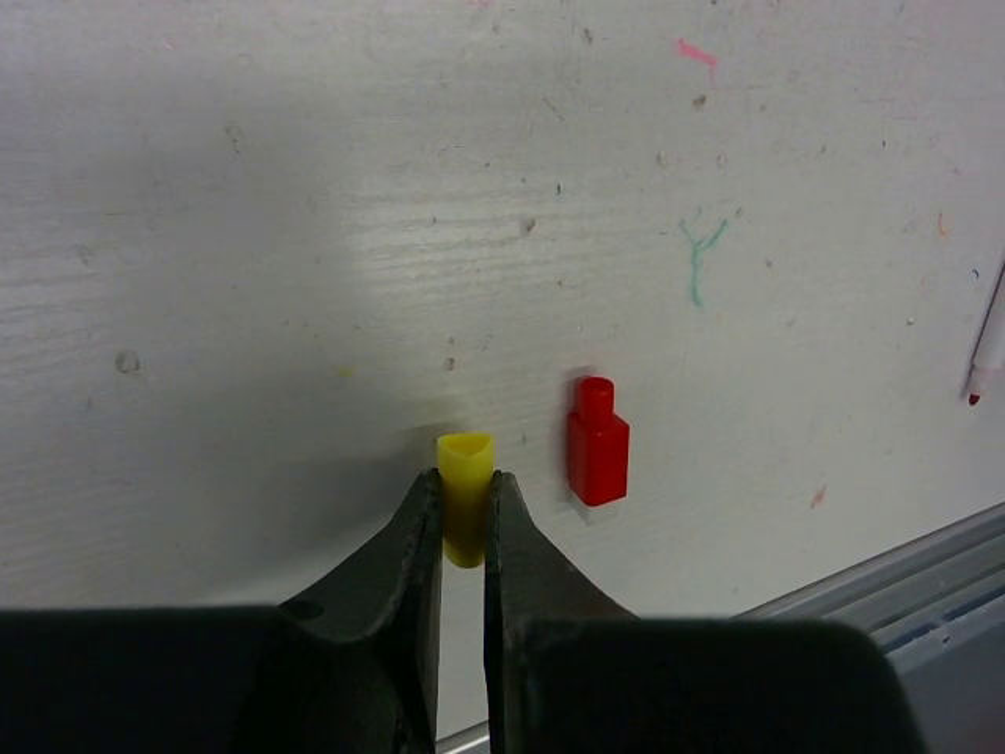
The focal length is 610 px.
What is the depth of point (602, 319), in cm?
15.8
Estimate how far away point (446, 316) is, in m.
0.14
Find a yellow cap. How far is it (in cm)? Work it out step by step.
Location: (465, 459)
Endpoints: (464, 432), (464, 567)
Span in the image = 567 - 432 = 135 px
Real span ~ 3.2 cm
Depth = focal length * real span / span in the image = 610 * 3.2 / 135 = 14.5 cm
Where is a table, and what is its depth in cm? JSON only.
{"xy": [236, 236], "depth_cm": 11.6}
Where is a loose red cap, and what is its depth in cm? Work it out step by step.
Location: (599, 443)
Endpoints: (595, 506), (600, 378)
Span in the image = sqrt((600 - 595)**2 + (506 - 378)**2) = 128 px
Real span ~ 3.6 cm
Depth = focal length * real span / span in the image = 610 * 3.6 / 128 = 17.2 cm
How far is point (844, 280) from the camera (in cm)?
18.8
